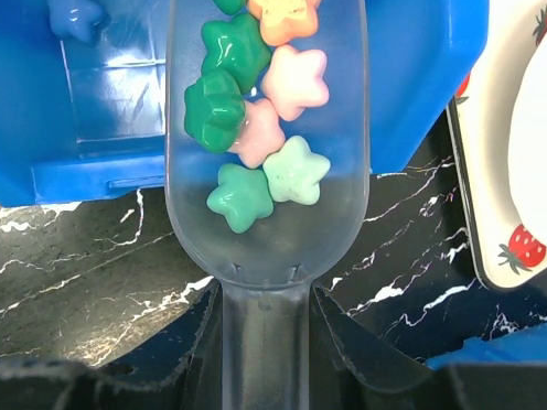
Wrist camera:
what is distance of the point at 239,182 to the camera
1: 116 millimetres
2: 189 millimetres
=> 1: 116 millimetres
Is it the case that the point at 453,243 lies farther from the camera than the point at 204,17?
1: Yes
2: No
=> 1: Yes
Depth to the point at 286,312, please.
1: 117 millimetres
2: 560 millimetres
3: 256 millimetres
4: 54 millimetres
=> 1: 117 millimetres
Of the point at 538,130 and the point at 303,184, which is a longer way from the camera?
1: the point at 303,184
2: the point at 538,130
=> 2: the point at 538,130
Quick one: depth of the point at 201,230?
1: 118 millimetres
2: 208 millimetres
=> 1: 118 millimetres
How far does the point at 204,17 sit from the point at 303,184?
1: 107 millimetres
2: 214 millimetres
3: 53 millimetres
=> 3: 53 millimetres
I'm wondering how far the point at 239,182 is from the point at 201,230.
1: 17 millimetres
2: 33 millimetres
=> 1: 17 millimetres
